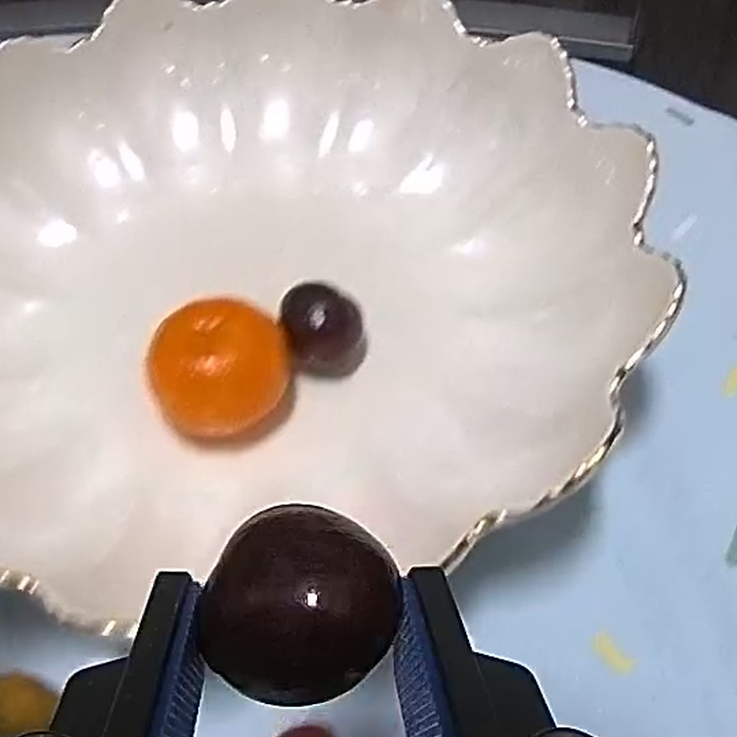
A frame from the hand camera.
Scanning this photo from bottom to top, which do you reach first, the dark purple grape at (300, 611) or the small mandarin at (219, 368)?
the dark purple grape

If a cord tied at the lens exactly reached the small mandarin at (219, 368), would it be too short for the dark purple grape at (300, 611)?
no

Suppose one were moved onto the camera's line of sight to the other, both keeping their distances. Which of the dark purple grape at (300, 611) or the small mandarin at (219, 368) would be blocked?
the small mandarin

